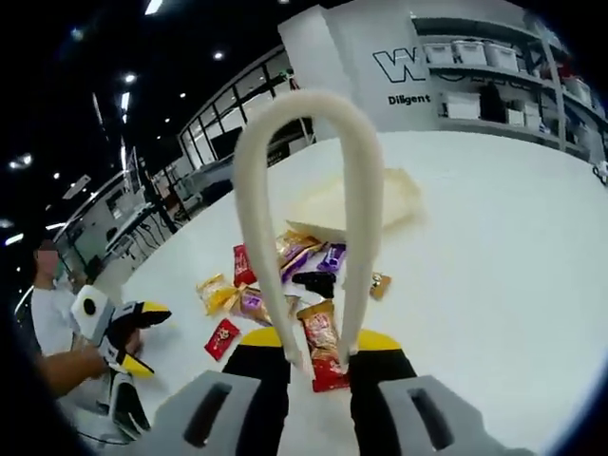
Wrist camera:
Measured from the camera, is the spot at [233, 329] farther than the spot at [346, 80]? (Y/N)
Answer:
N
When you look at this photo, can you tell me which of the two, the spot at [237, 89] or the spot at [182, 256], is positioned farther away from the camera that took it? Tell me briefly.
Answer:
The spot at [237, 89] is farther.
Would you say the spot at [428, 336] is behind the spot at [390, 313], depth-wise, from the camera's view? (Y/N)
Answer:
N
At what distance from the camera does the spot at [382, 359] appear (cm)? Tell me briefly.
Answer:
7.1 centimetres.
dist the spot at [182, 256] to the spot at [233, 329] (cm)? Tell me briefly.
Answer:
Looks like 30.6 centimetres.
